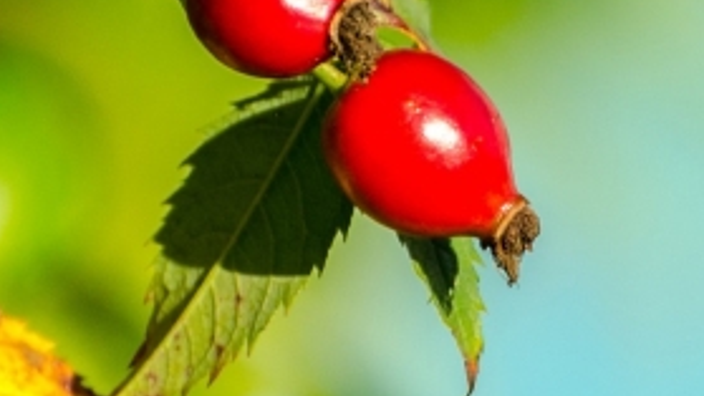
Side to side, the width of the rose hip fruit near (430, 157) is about 12 mm.
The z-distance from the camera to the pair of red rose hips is 177 mm.
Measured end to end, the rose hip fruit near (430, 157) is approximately 18 mm.
